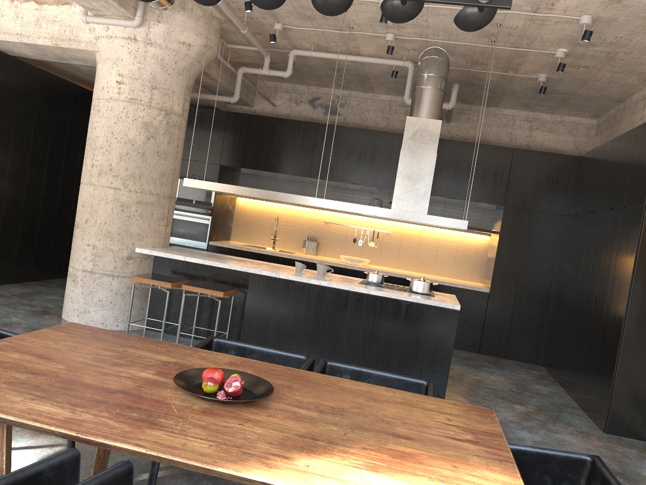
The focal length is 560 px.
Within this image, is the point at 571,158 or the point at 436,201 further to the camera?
the point at 436,201

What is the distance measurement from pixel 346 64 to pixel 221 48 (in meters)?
1.76

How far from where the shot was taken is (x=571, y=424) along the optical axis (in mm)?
5391

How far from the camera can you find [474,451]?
2.22 metres

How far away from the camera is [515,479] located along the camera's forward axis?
6.64 feet

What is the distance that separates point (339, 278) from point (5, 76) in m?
4.99

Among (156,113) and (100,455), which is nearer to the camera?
(100,455)

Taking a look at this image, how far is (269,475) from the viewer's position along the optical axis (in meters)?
1.75

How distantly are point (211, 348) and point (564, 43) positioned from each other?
4.86 metres

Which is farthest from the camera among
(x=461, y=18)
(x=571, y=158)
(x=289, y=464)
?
(x=571, y=158)

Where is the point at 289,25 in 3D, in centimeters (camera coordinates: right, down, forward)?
(-40, -259, 667)

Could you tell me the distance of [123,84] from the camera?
6071 millimetres

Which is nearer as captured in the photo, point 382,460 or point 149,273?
point 382,460

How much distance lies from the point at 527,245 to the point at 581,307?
160 cm

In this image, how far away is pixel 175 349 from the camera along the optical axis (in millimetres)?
3022

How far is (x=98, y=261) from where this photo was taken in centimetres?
615

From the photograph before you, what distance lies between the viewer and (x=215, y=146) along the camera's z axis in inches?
348

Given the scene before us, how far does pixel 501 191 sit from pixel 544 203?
62cm

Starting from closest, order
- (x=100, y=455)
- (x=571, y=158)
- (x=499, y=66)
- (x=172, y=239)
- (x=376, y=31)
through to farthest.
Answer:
1. (x=100, y=455)
2. (x=376, y=31)
3. (x=499, y=66)
4. (x=571, y=158)
5. (x=172, y=239)

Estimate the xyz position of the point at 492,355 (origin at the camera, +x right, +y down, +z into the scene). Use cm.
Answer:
(246, 163, 811)

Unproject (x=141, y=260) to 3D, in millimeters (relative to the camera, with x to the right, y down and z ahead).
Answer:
(-2046, 203, 6311)

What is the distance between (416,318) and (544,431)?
1.52m

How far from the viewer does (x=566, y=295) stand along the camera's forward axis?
24.2 ft
